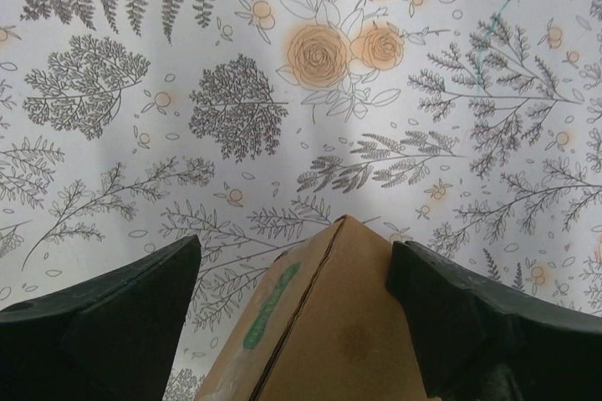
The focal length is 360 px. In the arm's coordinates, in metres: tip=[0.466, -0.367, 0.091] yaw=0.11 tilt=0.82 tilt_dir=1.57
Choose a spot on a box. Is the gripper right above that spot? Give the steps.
Box: at (319, 344)
Spot straight below the gripper: (281, 226)
Error right in the image ≈ 0.004 m
Error up in the image ≈ -0.024 m
Image right, in the arm's axes = (cos(yaw), sin(yaw)) = (cos(0.11), sin(0.11)) = (0.994, 0.110)
Image up, in the arm's axes = (-sin(yaw), cos(yaw)) = (-0.110, 0.994)
Move = error right · image right + error up · image up = 0.004 · (0.994, 0.110) + (-0.024) · (-0.110, 0.994) = (0.007, -0.023) m
Target = tip + move = (0.466, -0.367) + (0.007, -0.023) = (0.473, -0.390) m
Distance to move = √(0.007² + (-0.023)²) = 0.024 m
Lined up (within 0.02 m)? 0.024 ≥ 0.02, so no
